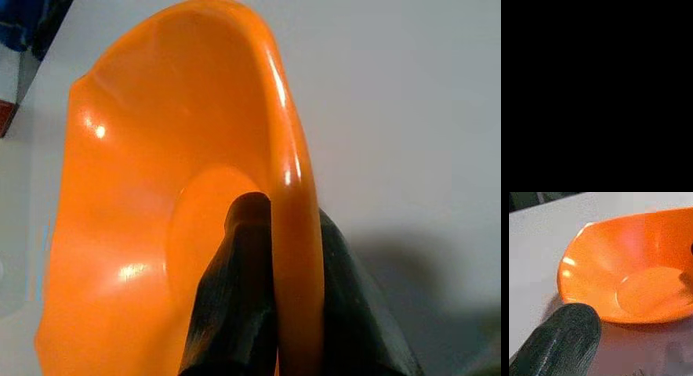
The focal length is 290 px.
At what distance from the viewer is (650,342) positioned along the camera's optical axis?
0.269 m

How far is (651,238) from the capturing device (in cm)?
36.1

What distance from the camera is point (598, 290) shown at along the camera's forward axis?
325mm

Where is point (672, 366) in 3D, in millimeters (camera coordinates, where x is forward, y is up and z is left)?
(243, -71, -62)

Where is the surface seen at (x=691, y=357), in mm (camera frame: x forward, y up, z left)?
(248, -65, -80)

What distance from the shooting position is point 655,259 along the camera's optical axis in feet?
1.179

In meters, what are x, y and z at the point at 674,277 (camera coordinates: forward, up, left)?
(0.336, 0.007, -0.087)

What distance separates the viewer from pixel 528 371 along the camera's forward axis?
6.5 centimetres

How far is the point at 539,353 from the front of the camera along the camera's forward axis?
70 mm

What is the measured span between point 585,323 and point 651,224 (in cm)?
29.1

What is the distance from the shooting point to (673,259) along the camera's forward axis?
0.350 meters

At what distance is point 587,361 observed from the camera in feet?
0.303

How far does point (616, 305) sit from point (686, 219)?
135mm

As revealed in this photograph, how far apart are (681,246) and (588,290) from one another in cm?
12.7

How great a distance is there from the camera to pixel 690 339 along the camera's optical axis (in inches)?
10.37

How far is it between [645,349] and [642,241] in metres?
0.151

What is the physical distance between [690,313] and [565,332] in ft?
0.560
